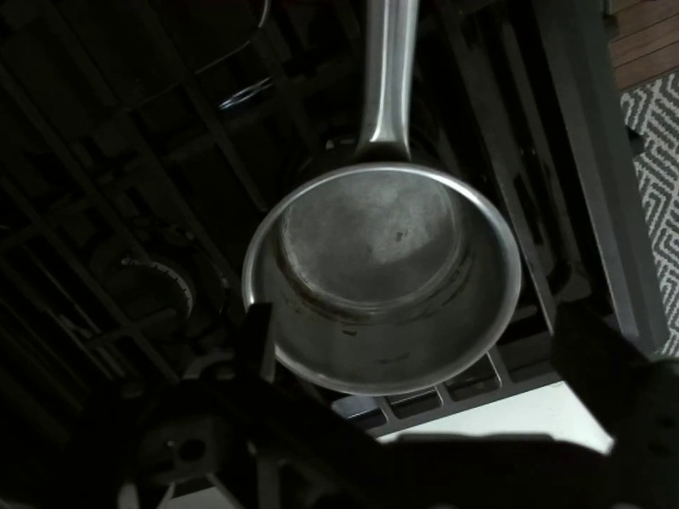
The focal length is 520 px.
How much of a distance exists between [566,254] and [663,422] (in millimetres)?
327

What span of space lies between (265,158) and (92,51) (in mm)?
130

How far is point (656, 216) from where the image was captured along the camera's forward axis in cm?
154.3

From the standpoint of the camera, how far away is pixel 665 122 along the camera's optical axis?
141.5 centimetres

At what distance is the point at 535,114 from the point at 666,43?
125.3 cm

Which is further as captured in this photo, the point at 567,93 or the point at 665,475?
the point at 567,93

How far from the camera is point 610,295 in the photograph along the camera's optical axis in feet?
1.291

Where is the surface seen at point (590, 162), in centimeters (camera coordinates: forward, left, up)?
(34.3, -16.2, 6.0)

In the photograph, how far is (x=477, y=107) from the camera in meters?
0.321

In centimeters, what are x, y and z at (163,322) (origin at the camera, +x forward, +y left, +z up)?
(43.6, 15.0, -5.8)

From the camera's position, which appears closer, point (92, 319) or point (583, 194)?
point (583, 194)

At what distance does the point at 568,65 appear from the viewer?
31.5 centimetres

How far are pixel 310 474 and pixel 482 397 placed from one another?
1.320 feet

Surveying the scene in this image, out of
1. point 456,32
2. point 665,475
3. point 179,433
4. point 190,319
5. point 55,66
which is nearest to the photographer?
point 665,475

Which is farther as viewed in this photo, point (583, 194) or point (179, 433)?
point (583, 194)

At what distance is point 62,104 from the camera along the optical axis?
355 millimetres

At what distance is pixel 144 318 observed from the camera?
16.78 inches

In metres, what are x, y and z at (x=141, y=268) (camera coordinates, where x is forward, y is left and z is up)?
(0.411, 0.160, -0.012)

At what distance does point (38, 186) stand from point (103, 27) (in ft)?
0.435

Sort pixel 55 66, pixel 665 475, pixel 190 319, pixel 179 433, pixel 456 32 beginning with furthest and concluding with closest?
pixel 190 319 > pixel 55 66 > pixel 456 32 > pixel 179 433 > pixel 665 475

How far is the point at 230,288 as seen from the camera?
1.389ft

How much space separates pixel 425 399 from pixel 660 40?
4.205 ft

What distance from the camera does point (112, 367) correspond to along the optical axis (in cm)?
46.7
